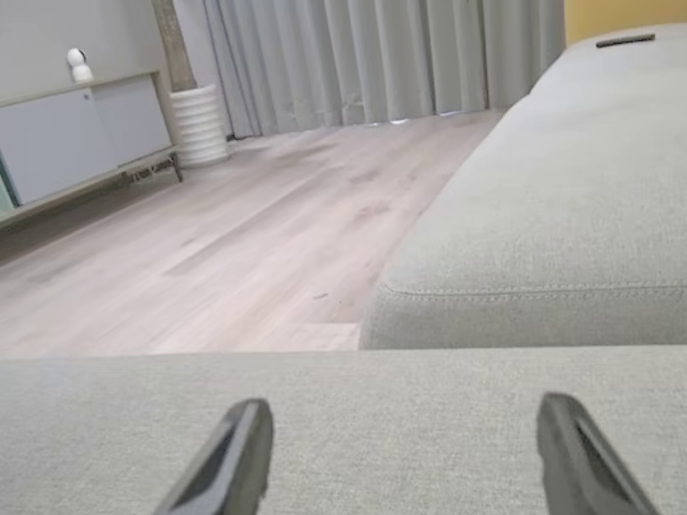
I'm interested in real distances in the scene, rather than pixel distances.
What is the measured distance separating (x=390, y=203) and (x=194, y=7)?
2.362 metres

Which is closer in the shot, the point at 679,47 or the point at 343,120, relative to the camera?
the point at 679,47

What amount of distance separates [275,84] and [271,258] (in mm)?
2472

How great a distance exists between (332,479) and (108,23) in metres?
3.514

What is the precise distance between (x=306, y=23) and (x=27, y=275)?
233.5 centimetres

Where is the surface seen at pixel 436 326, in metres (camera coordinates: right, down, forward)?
(0.080, 0.059, 0.557)

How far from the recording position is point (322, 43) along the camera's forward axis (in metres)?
3.917

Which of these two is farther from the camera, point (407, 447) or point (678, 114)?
point (678, 114)

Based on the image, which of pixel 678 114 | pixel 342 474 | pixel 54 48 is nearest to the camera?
pixel 342 474

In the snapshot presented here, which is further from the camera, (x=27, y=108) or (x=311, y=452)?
(x=27, y=108)

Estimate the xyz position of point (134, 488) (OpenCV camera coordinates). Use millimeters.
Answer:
(-92, 102, 285)

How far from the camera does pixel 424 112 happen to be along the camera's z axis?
384.0cm

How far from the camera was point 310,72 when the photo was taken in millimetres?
4005

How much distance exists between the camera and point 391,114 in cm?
391.4

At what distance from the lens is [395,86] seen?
12.644 feet

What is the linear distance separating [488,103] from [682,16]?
1.328 meters

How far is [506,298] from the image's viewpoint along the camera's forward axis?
537mm

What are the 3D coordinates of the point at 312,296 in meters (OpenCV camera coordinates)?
(-0.069, 0.093, 1.521)

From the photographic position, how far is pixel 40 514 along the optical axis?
11.01 inches

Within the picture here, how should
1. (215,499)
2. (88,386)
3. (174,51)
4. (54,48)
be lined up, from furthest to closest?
(174,51), (54,48), (88,386), (215,499)

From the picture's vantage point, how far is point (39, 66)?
2.984 meters

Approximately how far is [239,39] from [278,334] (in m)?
3.108

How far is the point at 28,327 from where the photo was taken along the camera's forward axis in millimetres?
1716
